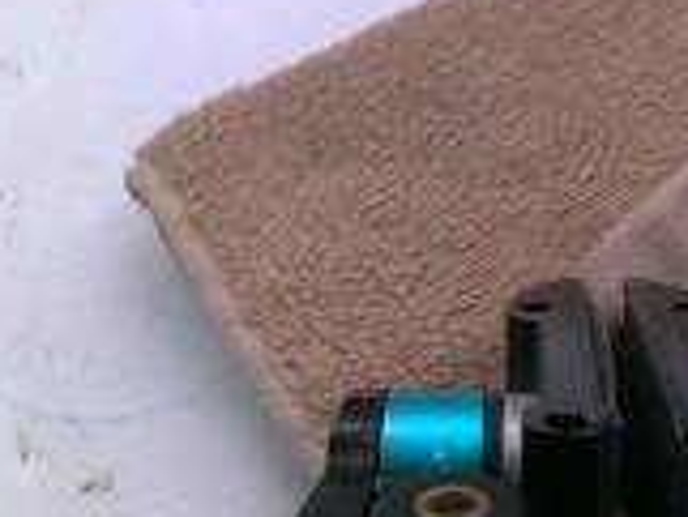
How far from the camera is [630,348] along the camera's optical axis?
0.103 meters

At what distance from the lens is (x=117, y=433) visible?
163 millimetres

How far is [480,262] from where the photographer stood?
0.161m

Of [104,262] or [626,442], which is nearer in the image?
[626,442]

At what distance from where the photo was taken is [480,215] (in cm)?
16.7

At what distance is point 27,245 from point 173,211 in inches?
1.36

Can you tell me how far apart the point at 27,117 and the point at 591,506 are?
162 millimetres

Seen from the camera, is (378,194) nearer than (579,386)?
No

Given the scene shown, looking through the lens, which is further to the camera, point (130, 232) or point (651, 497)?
point (130, 232)

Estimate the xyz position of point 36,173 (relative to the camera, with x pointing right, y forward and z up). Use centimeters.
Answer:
(-5.9, 19.8, 1.6)

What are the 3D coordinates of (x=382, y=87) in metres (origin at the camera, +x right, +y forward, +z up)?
(0.008, 0.182, 0.033)

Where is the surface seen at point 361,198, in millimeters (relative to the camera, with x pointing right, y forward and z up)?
(4, 171, 11)

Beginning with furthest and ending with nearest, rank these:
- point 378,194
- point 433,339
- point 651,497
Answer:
point 378,194, point 433,339, point 651,497

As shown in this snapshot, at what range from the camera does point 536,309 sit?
4.30 inches

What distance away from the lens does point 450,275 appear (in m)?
0.160

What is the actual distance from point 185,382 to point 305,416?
3.6 cm

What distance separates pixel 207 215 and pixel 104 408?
0.122ft

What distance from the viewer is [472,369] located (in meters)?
0.145

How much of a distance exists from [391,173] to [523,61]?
3.8 centimetres

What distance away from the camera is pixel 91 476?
6.28 inches

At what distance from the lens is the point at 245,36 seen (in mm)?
213

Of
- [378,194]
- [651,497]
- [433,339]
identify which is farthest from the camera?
[378,194]
